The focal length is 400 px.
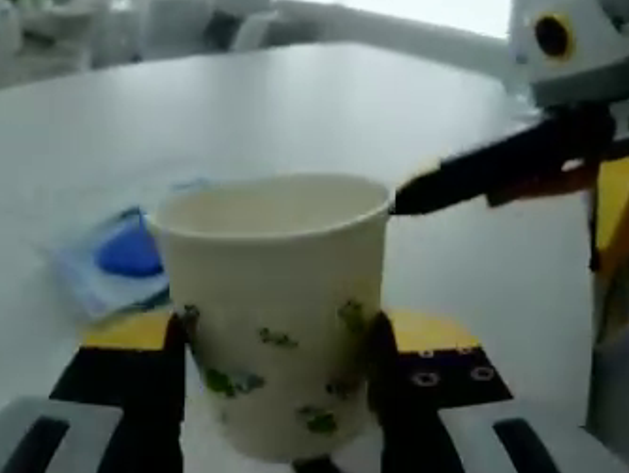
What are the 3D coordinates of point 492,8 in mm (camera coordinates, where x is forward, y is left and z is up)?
(1849, -1058, 1218)

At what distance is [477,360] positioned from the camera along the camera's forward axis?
0.272 feet

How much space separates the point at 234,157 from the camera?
570 mm

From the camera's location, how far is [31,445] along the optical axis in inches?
2.04

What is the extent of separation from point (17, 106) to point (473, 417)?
2.904 ft

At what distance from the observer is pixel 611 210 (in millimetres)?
103

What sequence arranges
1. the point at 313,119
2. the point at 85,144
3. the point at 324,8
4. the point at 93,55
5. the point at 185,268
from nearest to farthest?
the point at 185,268, the point at 85,144, the point at 313,119, the point at 93,55, the point at 324,8

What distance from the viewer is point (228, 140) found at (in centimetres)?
62.1

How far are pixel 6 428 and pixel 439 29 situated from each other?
2.482 metres

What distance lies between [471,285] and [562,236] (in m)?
0.216

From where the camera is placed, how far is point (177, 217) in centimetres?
10.7

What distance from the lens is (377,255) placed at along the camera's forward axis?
3.74 inches

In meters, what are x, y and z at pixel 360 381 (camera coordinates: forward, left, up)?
(0.106, -0.013, -0.041)

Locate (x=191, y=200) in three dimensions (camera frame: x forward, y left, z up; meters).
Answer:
(0.113, 0.036, 0.010)

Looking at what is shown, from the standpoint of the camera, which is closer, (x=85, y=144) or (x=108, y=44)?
(x=85, y=144)

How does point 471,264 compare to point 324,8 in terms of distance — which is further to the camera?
point 324,8

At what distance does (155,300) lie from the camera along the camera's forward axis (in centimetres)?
31.4

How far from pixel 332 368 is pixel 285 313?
0.023 metres

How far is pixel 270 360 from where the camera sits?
0.091 m

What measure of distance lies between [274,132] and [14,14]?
285.6 centimetres

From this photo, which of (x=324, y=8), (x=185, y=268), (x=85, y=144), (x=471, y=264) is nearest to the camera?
(x=185, y=268)

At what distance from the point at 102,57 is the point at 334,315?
9.063 ft
